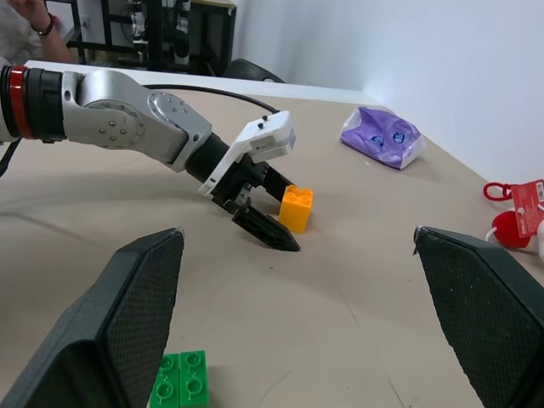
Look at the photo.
Question: Which is farther out, the point at (121, 231) or the point at (174, 279)?
Answer: point at (121, 231)

Question: Which is farther out, the point at (437, 114) or the point at (264, 285)?
Answer: point at (437, 114)

Question: Which is farther out, the point at (348, 368) or the point at (439, 94)?
Answer: point at (439, 94)

Question: Tell me the distance from the viewpoint to the point at (507, 127). (Unit: inches) Leave out the unit.
Answer: 21.1

Question: Estimate the distance that separates the point at (264, 285) and the point at (437, 114). (Unit: inches) Leave out the unit.
Answer: 22.1

